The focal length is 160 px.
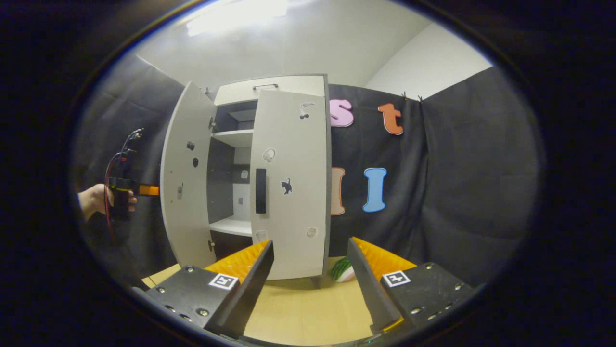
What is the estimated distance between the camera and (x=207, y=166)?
1.774 ft

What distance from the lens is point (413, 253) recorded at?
869mm

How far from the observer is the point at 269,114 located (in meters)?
0.451

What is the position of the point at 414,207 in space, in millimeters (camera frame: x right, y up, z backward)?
(765, -248, -906)

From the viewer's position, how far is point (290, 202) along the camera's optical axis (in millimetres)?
504

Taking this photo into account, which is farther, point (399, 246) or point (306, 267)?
point (399, 246)

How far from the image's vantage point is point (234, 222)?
0.672m

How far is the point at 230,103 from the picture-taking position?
0.554m

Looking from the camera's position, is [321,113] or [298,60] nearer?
[321,113]

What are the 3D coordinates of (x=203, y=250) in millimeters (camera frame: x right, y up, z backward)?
(-429, -337, -449)

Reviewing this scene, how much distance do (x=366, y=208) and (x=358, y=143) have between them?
46.5 centimetres

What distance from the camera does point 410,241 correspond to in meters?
0.919

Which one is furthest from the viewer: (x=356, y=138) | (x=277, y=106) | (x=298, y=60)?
(x=298, y=60)

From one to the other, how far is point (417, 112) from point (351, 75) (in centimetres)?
160.0

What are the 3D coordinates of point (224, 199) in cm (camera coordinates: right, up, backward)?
(-43.1, -12.7, -69.1)

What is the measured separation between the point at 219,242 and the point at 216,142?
53.1cm

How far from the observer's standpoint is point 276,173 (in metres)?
0.477

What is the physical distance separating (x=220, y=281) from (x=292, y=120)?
1.693 ft

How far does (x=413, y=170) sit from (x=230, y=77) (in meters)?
2.766

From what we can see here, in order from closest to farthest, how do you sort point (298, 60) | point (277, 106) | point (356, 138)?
point (277, 106) < point (356, 138) < point (298, 60)

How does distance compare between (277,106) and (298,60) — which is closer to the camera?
(277,106)

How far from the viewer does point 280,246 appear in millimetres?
491

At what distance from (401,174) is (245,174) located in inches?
38.63
